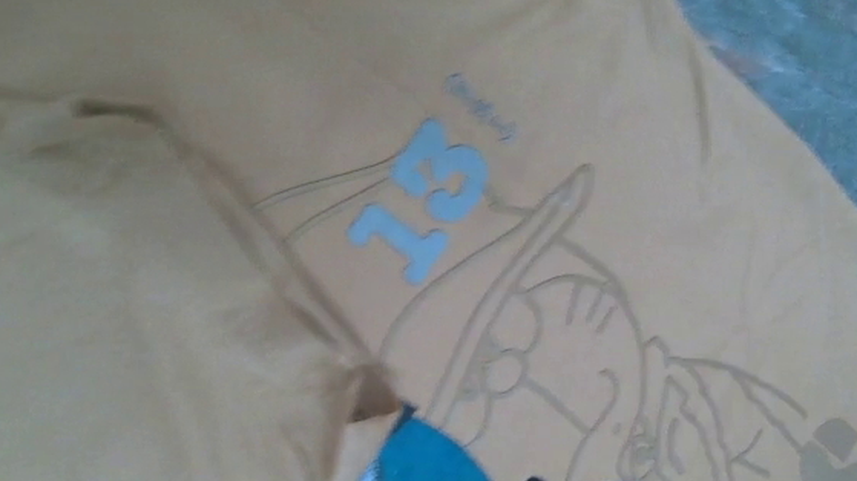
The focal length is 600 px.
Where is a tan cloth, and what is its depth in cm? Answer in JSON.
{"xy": [614, 281], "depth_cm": 21.4}
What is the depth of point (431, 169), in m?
0.180
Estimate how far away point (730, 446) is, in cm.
25.5
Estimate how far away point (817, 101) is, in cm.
23.8
